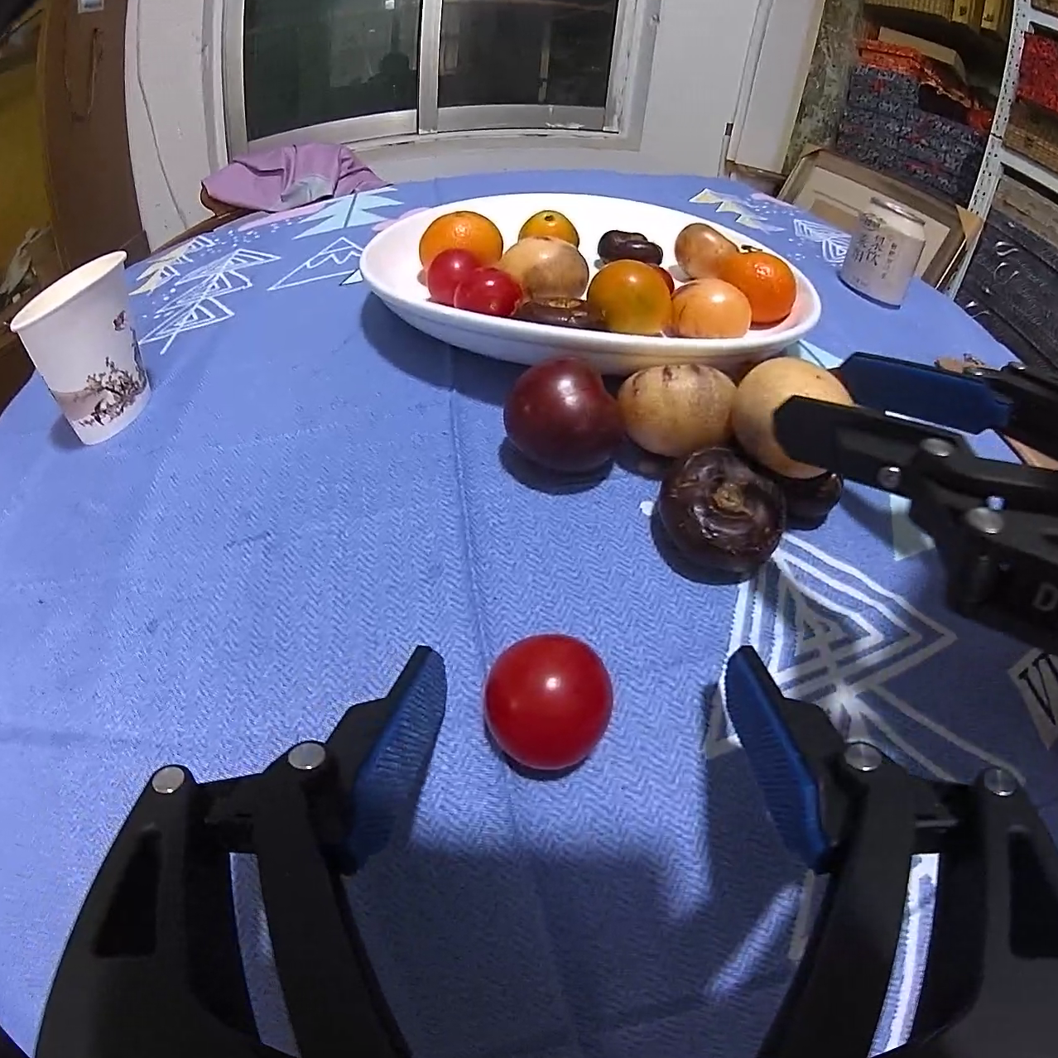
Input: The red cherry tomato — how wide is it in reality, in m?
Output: ~0.028 meters
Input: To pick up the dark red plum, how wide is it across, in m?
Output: ~0.034 meters
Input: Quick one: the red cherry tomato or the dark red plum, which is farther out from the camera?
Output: The dark red plum
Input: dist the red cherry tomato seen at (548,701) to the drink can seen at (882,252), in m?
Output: ~0.435 meters
